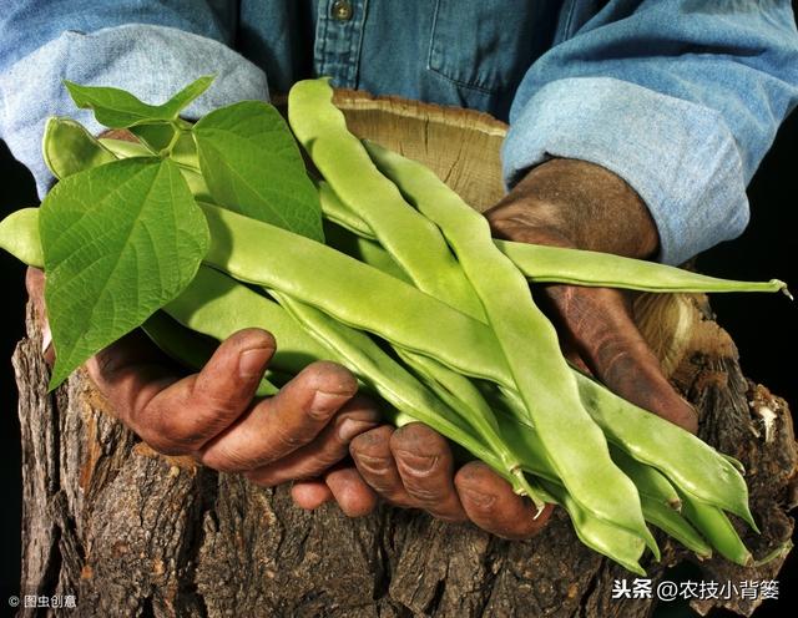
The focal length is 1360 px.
Input: what length is the green leaf at pixel 116,253
a: 0.03 m b: 0.02 m c: 0.05 m d: 0.08 m
Output: d
Input: 0.08 m wide hole, the green leaf at pixel 116,253 pass or not
a: Yes b: No
Output: a
Input: What is the longest measurement of the green bean pod at pixel 574,262?
a: 0.17 m b: 0.11 m
Output: a
Input: Which one is more distant from the lens: the green bean pod at pixel 574,262 or the shirt cuff at pixel 640,155?
a: the shirt cuff b: the green bean pod
Output: a
